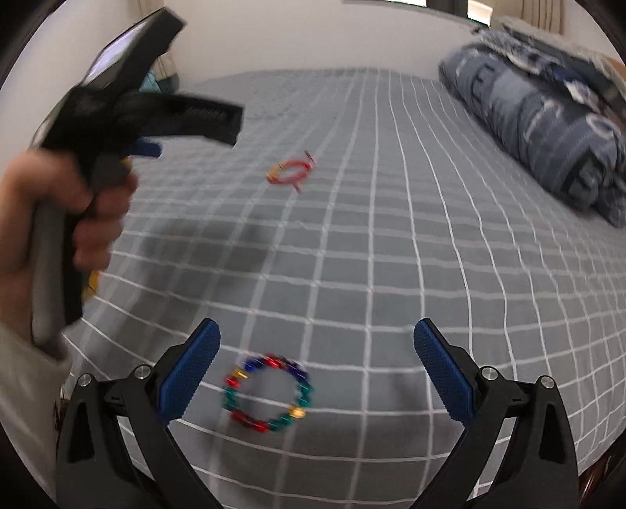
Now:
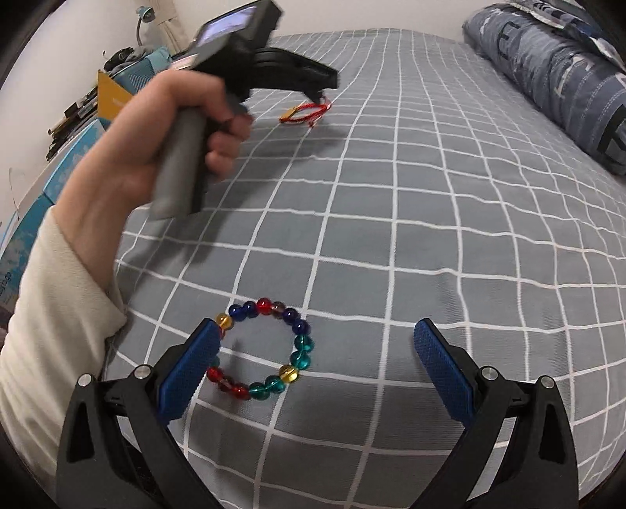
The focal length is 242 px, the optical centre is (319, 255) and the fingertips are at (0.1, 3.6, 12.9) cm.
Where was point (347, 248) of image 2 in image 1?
[333, 312]
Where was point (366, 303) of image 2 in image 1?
[351, 355]
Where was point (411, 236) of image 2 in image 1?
[385, 301]
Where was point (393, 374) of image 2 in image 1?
[376, 407]
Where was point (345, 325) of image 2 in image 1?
[335, 374]
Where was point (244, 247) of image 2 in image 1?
[247, 309]
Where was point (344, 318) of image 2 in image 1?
[334, 368]
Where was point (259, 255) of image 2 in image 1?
[261, 318]
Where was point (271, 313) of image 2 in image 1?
[276, 365]
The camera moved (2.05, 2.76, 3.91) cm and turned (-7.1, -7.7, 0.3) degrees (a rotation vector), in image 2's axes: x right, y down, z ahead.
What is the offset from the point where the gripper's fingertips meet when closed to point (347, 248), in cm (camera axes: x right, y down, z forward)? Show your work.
Match in image 1: (333, 312)
Lens distortion: small
Without the rotation = (333, 312) rotated by (7.1, 7.7, -0.3) degrees = (366, 282)
Shift in y = 282 - 248 = 34 px
Pixels from centre = 282 - 255 = 27 px
Depth = (focal length * move down - pixels from centre * move ahead) / shift = (242 * 2.76 - 27 * 3.91) / 34 = (667.92 - 105.57) / 34 = 562.35 / 34 = 16.5 cm
Right of the camera = (x - centre x) * depth / focal length = (347 - 319) * 16.5 / 242 = 1.9 cm
Down from the camera = (y - centre y) * depth / focal length = (248 - 255) * 16.5 / 242 = -0.5 cm
From the fingertips = (right, down, depth) - fingertips = (1.9, -0.5, 16.5) - (0.1, 3.6, 12.9) = (1.8, -4.1, 3.6) cm
Between the fingers? no
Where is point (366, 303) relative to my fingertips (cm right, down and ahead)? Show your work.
Match in image 1: (351, 355)
Lens distortion: too large to triangulate
Estimated depth: about 14.0 cm
Right of the camera = (x - centre x) * depth / focal length = (366 - 319) * 14.0 / 242 = 2.7 cm
Down from the camera = (y - centre y) * depth / focal length = (303 - 255) * 14.0 / 242 = 2.8 cm
From the fingertips = (right, down, depth) - fingertips = (2.7, 2.8, 14.0) - (0.1, 3.6, 12.9) = (2.6, -0.8, 1.1) cm
Between the fingers? maybe
